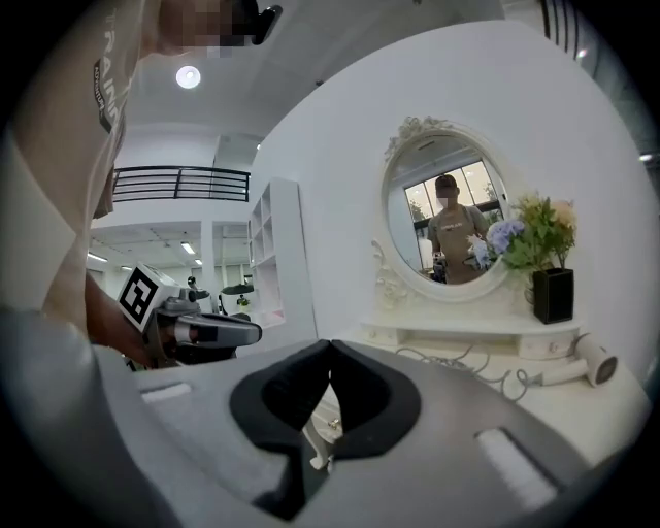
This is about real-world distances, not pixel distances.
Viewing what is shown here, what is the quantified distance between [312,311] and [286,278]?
1.181ft

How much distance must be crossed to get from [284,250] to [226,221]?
8.065 ft

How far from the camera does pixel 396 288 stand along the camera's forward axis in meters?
0.615

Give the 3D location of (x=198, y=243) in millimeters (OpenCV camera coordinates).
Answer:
(-3624, -496, 3519)

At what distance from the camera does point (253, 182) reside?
2737mm

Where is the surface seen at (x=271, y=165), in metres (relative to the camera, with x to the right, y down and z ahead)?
(-0.818, -1.344, 1.895)

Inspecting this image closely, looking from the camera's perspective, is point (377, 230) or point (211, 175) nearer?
point (377, 230)

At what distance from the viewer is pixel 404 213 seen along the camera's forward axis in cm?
61.2

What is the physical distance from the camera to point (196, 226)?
2594mm

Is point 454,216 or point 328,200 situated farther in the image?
point 328,200

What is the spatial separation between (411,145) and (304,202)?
90.8 centimetres

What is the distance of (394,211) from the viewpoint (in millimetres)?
645

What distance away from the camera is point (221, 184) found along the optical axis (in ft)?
9.138

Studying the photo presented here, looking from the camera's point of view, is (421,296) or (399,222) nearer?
(421,296)

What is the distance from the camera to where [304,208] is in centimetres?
124.8

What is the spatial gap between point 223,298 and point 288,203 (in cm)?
180.9

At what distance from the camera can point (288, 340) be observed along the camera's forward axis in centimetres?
109.5
